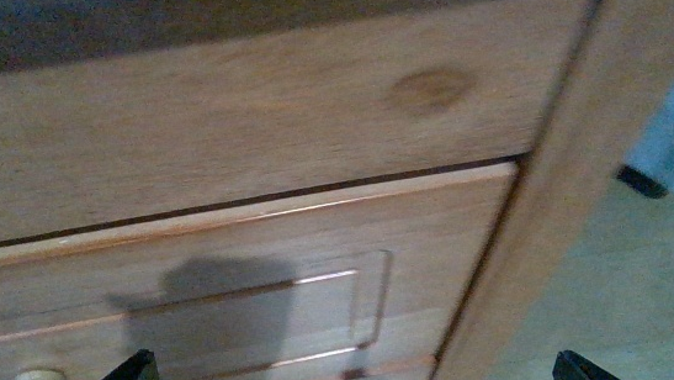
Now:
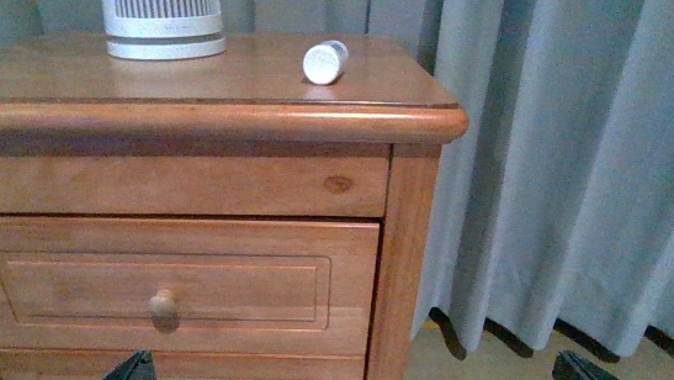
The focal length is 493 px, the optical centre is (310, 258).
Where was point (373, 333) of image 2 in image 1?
[455, 333]
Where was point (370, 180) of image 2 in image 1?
[522, 66]
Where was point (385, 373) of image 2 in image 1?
[463, 370]
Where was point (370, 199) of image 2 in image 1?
[510, 116]
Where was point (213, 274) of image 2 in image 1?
[129, 327]
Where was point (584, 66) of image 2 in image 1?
out of view
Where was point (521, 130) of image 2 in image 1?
out of view
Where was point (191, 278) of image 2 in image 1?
[81, 343]
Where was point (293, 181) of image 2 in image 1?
[299, 106]
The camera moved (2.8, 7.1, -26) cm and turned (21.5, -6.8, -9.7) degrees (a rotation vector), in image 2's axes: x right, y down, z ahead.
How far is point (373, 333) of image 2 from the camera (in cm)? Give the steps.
Match in image 1: (455, 333)
Lens distortion: small
Without the rotation = (455, 333) rotated by (-21.5, 6.8, 9.7) degrees = (515, 589)
Disparity in y = 589 - 333 = 256 px
Pixels from centre = 589 - 258 = 331 px
Depth = (focal length * move down - pixels from centre * move ahead) / disparity = (493 * 7.1 - 331 * (-26)) / 256 = (3500.3 - (-8606)) / 256 = 12106.3 / 256 = 47.3 cm
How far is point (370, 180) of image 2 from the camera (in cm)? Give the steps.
Match in image 1: (522, 66)
Lens distortion: small
Without the rotation = (522, 66) rotated by (-21.5, 6.8, 9.7) degrees = (595, 296)
Disparity in x = 595 - 370 = 225 px
Pixels from centre = 595 - 310 = 285 px
Depth = (focal length * move right - pixels from centre * move ahead) / disparity = (493 * 2.8 - 285 * (-26)) / 225 = (1380.4 - (-7410)) / 225 = 8790.4 / 225 = 39.1 cm
